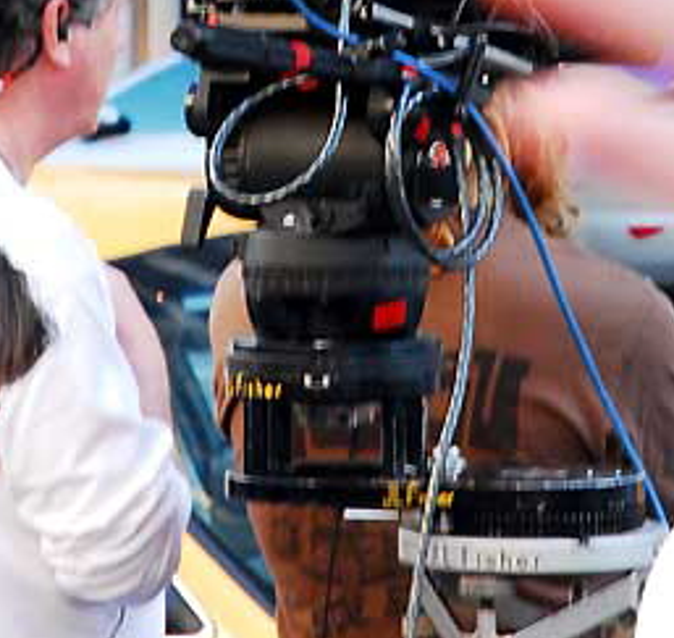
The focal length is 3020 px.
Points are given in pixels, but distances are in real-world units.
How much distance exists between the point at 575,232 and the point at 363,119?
60cm

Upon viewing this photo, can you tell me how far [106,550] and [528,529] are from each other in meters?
0.51

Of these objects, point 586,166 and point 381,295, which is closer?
point 586,166

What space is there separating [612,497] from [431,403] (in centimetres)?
56

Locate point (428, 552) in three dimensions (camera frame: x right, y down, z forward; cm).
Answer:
(9, 24, 308)

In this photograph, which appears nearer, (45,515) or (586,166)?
(586,166)

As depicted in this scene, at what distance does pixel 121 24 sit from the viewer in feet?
12.3

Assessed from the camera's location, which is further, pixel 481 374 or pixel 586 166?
pixel 481 374

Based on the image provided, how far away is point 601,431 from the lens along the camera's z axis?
11.7ft

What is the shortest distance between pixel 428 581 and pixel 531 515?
13 cm

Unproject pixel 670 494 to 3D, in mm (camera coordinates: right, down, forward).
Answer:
(396, 209, 3586)

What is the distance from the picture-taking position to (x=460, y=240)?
3351mm

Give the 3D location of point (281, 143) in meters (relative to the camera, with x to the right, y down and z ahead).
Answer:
(-0.06, -0.19, 3.29)

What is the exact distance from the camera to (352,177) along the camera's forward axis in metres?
3.26

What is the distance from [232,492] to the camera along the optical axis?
335cm

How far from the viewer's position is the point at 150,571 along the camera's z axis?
3.36 meters

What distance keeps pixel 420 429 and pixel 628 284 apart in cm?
42

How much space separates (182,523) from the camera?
11.2 ft

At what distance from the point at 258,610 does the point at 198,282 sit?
604 millimetres

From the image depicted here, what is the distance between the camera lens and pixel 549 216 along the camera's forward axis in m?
3.66

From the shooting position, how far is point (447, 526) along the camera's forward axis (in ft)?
10.2
